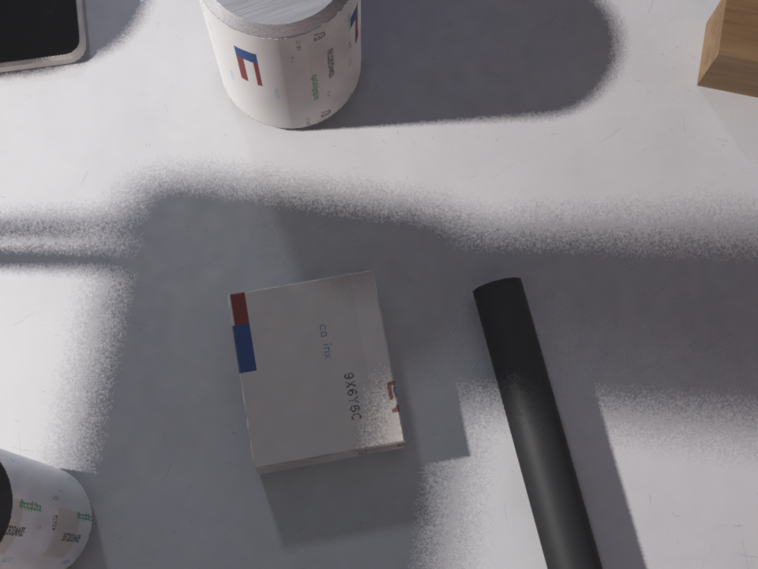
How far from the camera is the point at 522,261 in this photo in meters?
0.569

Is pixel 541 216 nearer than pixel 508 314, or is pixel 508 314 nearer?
pixel 508 314

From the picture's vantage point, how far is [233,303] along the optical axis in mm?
533

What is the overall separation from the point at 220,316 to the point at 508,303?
0.143 meters

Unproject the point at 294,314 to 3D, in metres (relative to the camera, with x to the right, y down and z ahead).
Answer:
(-0.040, 0.014, 0.532)

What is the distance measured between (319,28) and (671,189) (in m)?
0.210

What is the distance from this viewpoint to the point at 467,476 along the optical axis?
542 millimetres

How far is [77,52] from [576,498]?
340 mm

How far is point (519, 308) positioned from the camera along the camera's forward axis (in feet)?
1.767

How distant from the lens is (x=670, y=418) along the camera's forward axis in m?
0.551

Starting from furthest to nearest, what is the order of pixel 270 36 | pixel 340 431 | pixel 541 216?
1. pixel 541 216
2. pixel 340 431
3. pixel 270 36

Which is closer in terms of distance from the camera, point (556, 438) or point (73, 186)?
point (556, 438)

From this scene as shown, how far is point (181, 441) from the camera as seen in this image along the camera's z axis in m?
0.545

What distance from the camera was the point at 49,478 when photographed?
1.559 feet

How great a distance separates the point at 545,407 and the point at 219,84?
23.9 cm

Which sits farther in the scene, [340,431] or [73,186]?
[73,186]

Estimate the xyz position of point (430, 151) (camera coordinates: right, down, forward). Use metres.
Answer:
(0.027, -0.069, 0.584)

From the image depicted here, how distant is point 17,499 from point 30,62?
0.862 feet

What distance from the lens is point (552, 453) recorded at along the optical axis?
52.0 cm

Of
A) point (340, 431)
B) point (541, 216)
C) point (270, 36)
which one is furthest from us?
point (541, 216)

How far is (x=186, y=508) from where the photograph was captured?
1.761 feet

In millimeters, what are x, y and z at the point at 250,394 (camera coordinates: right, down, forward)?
(-60, 51, 522)

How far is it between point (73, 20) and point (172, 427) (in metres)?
0.222
